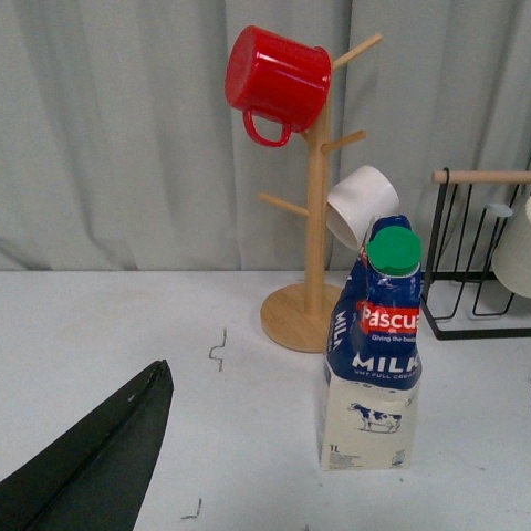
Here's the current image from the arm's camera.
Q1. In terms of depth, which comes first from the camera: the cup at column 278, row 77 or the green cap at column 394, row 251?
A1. the green cap

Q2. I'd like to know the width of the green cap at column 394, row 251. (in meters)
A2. around 0.032 m

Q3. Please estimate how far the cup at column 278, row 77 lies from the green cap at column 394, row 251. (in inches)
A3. around 7.2 in

